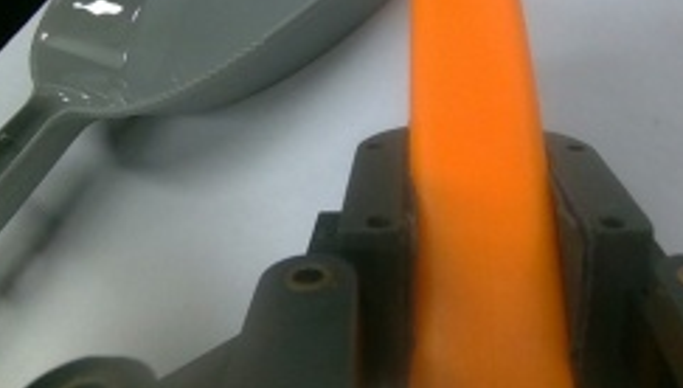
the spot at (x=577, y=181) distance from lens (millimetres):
83
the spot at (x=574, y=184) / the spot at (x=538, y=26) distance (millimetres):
114
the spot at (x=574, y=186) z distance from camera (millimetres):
81
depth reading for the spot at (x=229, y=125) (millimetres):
238
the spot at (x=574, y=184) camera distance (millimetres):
82
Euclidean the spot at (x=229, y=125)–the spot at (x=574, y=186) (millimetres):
175
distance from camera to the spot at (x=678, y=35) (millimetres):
152
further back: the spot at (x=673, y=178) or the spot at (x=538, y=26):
spot at (x=538, y=26)
